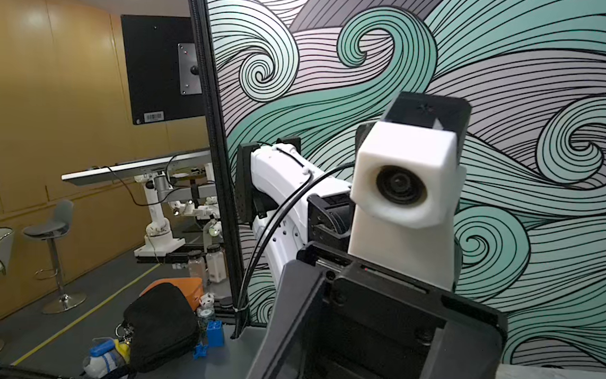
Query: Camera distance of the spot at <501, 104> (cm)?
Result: 67.8 cm.
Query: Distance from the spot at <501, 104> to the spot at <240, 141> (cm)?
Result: 47.8 cm.
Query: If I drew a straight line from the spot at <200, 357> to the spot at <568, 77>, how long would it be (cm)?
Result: 78.2 cm.
